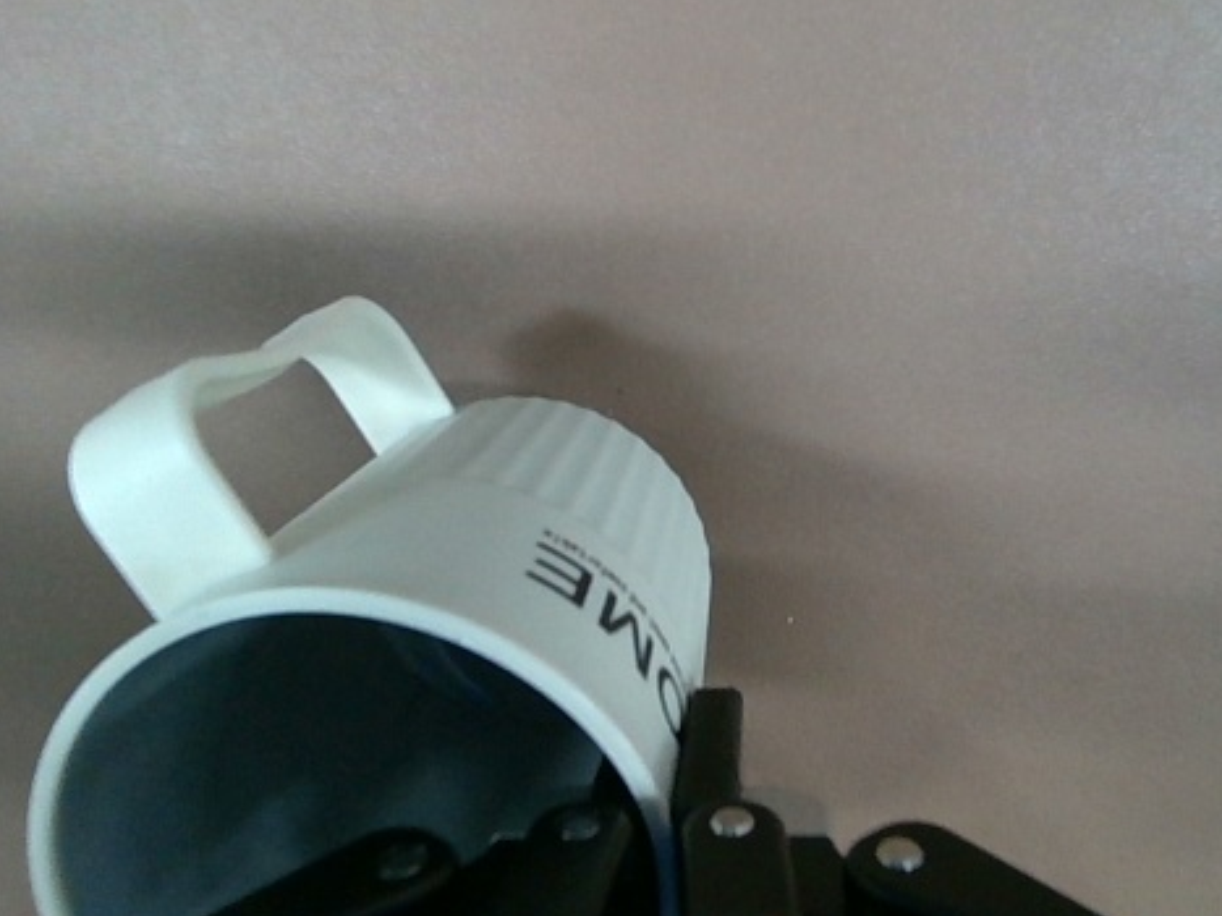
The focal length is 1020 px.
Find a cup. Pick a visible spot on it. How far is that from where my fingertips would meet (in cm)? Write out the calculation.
Where the fingertips would meet: at (683, 739), depth ≈ 16.4 cm
Cup: at (472, 629), depth ≈ 11.7 cm
Ahead = object depth − fingertip depth = 11.7 − 16.4 = -4.7 cm
Right of the fingertips ≈ -2.1 cm
Down from the fingertips ≈ -3.0 cm
Total distance = √(ahead² + right² + down²) = √((-4.7)² + (-2.1)² + (-3.0)²) = 6.0 cm
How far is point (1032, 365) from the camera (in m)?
0.214
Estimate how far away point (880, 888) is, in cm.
10.4
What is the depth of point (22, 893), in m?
0.273
